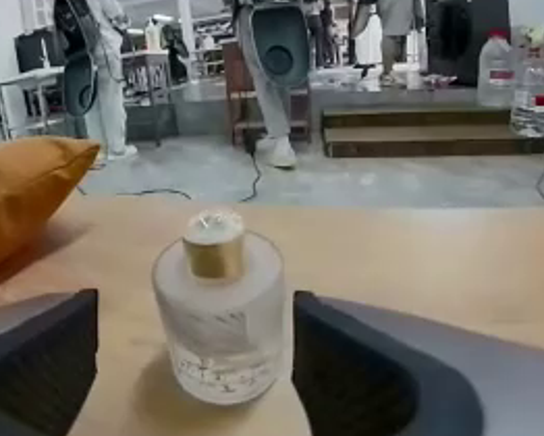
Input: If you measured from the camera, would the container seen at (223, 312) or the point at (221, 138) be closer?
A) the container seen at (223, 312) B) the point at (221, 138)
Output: A)
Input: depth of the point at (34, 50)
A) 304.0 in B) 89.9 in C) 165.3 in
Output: B)
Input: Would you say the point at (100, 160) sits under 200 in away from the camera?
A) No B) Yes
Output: B)
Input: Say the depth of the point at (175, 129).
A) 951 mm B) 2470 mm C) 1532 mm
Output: B)
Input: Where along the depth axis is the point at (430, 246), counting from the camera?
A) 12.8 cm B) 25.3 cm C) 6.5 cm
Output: B)
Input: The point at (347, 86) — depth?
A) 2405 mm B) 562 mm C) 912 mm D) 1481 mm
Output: A)
